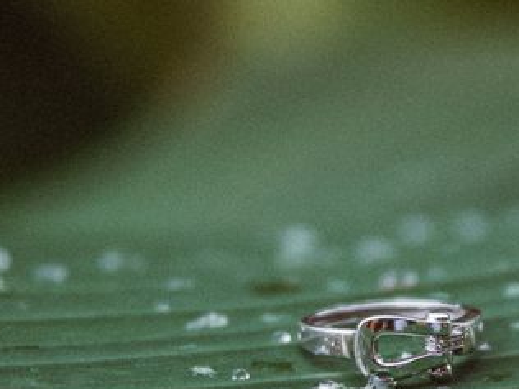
[request] So how long's the silver ring at pixel (x=401, y=325)?
[reply] 0.8 inches
[request] How far into the scene is the silver ring at pixel (x=401, y=325), counting from the camera?
[reply] 7.7 inches
